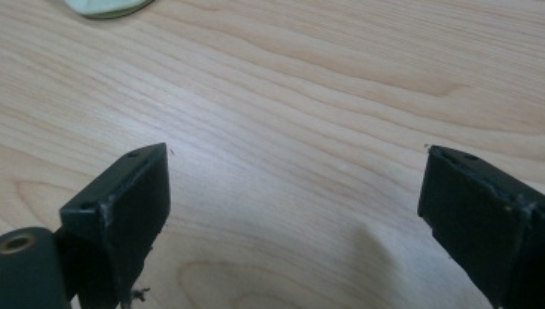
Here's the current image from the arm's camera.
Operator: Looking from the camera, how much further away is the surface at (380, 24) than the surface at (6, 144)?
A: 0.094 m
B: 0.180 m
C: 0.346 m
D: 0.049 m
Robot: D
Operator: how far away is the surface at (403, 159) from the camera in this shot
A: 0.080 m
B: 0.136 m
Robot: B
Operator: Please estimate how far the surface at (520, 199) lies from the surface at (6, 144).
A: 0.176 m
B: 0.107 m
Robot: A
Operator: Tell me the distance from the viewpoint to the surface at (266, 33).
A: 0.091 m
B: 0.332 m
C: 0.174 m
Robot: C
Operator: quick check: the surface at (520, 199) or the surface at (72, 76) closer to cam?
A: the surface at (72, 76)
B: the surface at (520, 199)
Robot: B
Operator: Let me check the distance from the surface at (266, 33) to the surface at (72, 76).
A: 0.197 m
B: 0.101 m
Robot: B
